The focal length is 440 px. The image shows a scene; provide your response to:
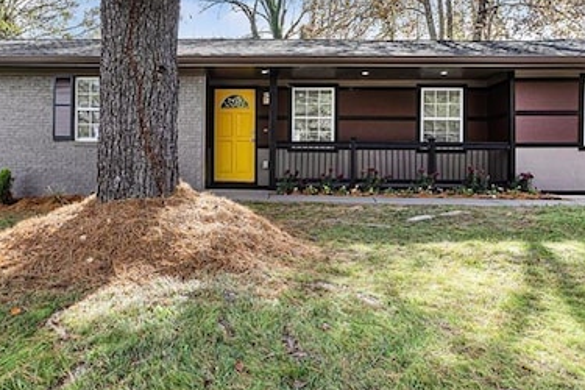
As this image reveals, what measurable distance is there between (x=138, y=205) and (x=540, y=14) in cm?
1761

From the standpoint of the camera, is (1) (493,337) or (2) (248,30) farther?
(2) (248,30)

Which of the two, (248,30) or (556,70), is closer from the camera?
(556,70)

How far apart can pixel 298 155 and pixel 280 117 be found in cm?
109

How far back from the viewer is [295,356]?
90.9 inches

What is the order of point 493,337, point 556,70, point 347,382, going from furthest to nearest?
point 556,70 → point 493,337 → point 347,382

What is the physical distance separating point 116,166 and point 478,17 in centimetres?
1682

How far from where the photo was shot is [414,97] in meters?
10.4

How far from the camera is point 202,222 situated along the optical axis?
4.13 m

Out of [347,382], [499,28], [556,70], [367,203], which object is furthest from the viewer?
[499,28]

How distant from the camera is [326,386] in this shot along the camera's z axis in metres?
2.06

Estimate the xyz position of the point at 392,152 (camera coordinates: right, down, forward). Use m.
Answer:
(2.27, -1.01, 10.20)

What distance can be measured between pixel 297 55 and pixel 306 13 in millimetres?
11891

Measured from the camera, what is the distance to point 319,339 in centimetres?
248

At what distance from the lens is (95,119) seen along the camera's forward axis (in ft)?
29.2

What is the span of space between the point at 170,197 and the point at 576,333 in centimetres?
356

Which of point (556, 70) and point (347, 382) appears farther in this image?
point (556, 70)

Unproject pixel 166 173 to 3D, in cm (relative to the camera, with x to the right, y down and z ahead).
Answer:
(-134, -23, 458)

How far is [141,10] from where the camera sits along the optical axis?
436 centimetres

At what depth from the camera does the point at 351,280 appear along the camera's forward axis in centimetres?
355

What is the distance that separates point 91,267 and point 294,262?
1662 millimetres

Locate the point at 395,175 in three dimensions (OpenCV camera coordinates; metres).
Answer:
(2.32, -0.46, 10.10)

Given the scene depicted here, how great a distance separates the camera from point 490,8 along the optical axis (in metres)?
17.0
